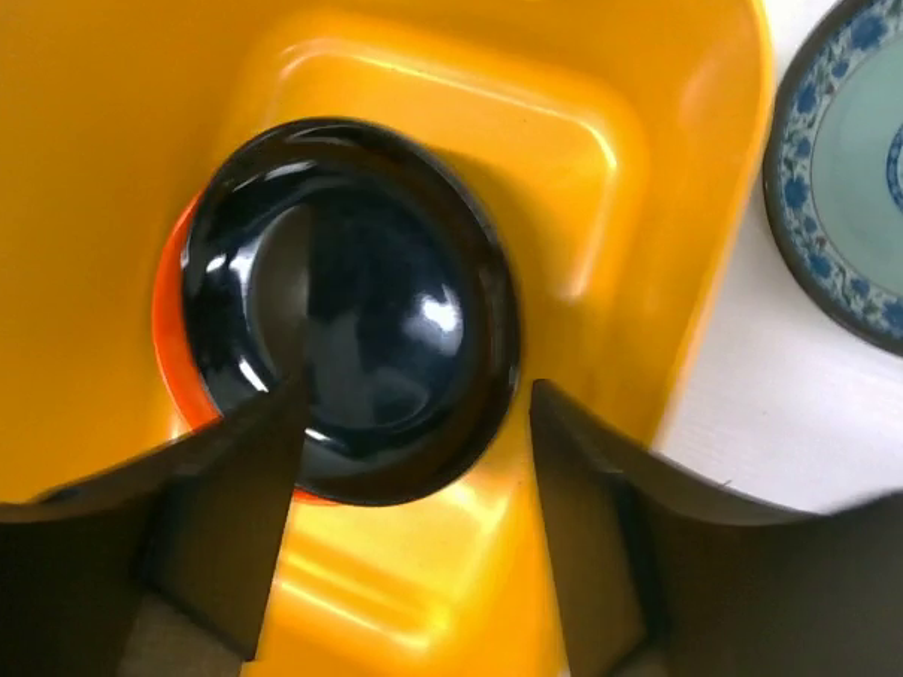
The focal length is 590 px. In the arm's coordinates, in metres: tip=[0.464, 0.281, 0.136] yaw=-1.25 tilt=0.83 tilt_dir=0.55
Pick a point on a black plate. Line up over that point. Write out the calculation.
Black plate: at (330, 208)
Spot straight below the gripper: (471, 353)
Offset right in the picture ≈ -0.056 m
Offset up in the picture ≈ 0.056 m
Picture right, in the arm's axes = (cos(yaw), sin(yaw)) = (cos(-1.25), sin(-1.25)) = (0.315, -0.949)
Picture up, in the arm's axes = (-sin(yaw), cos(yaw)) = (0.949, 0.315)
Move = offset right × picture right + offset up × picture up = -0.056 × (0.315, -0.949) + 0.056 × (0.949, 0.315) = (0.036, 0.071) m
Goal = tip + move = (0.464, 0.281) + (0.036, 0.071) = (0.500, 0.352) m
Distance to move = √(0.036² + 0.071²) = 0.080 m
Lined up already (within 0.02 m)? 0.080 ≥ 0.02, so no
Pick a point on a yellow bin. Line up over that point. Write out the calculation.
Yellow bin: at (599, 106)
Spot straight below the gripper: (471, 353)
Offset right in the picture ≈ 0.044 m
Offset up in the picture ≈ 0.096 m
Picture right, in the arm's axes = (cos(yaw), sin(yaw)) = (cos(-1.25), sin(-1.25)) = (0.315, -0.949)
Picture up, in the arm's axes = (-sin(yaw), cos(yaw)) = (0.949, 0.315)
Move = offset right × picture right + offset up × picture up = 0.044 × (0.315, -0.949) + 0.096 × (0.949, 0.315) = (0.105, -0.012) m
Goal = tip + move = (0.464, 0.281) + (0.105, -0.012) = (0.569, 0.269) m
Distance to move = √(0.105² + (-0.012)²) = 0.106 m
Lined up already (within 0.02 m)? 0.106 ≥ 0.02, so no
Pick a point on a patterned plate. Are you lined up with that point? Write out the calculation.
Patterned plate: at (832, 161)
Spot straight below the gripper: (471, 353)
Offset right in the picture ≈ 0.130 m
Offset up in the picture ≈ 0.073 m
Picture right, in the arm's axes = (cos(yaw), sin(yaw)) = (cos(-1.25), sin(-1.25)) = (0.315, -0.949)
Picture up, in the arm's axes = (-sin(yaw), cos(yaw)) = (0.949, 0.315)
Move = offset right × picture right + offset up × picture up = 0.130 × (0.315, -0.949) + 0.073 × (0.949, 0.315) = (0.110, -0.100) m
Goal = tip + move = (0.464, 0.281) + (0.110, -0.100) = (0.574, 0.181) m
Distance to move = √(0.110² + (-0.100)²) = 0.149 m
Lined up (within 0.02 m)? 0.149 ≥ 0.02, so no
